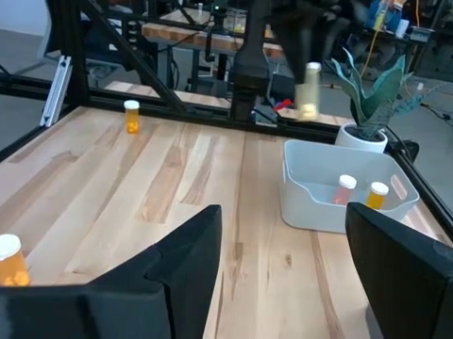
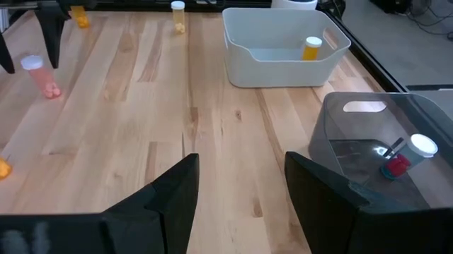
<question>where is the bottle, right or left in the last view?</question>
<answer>left</answer>
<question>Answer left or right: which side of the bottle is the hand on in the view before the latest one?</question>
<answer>left</answer>
